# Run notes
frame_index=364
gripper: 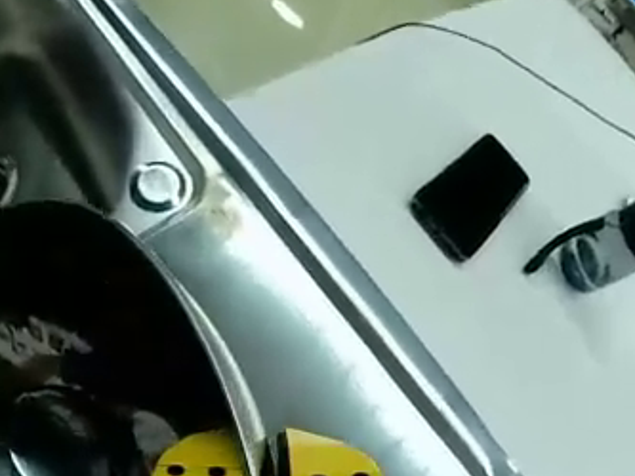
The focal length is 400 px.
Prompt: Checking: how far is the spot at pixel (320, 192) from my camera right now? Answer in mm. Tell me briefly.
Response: About 331 mm.

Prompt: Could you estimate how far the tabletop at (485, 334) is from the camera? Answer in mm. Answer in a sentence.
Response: The camera is 327 mm from the tabletop at (485, 334).

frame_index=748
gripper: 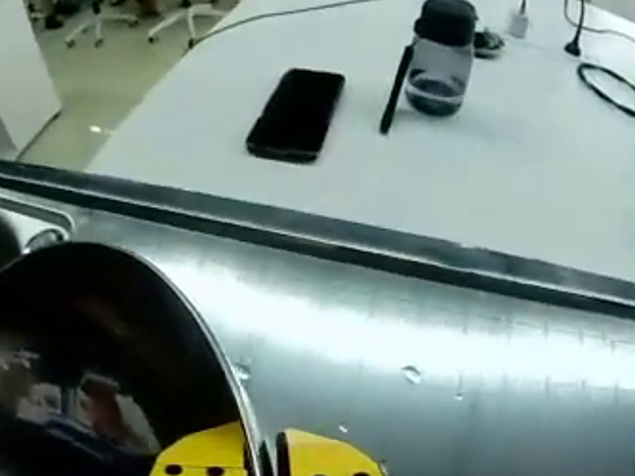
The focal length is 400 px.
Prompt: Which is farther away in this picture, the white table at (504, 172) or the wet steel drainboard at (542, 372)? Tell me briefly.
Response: The white table, I'd say.

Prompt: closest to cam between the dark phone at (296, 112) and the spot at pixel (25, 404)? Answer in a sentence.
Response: That would be the spot at pixel (25, 404).

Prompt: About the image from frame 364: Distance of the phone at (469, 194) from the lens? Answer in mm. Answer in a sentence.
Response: It's about 372 mm away.

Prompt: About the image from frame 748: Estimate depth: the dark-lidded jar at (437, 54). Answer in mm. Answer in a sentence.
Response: I'd estimate 385 mm.

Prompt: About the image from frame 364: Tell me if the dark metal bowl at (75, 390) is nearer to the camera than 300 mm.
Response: Yep

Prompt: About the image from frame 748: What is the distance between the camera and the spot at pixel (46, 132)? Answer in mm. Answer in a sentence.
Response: The camera is 1696 mm from the spot at pixel (46, 132).

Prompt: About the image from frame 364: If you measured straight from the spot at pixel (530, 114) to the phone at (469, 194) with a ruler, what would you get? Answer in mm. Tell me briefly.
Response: ~221 mm

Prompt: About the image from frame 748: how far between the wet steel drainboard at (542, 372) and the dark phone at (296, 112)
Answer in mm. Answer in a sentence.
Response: It comes to 342 mm.

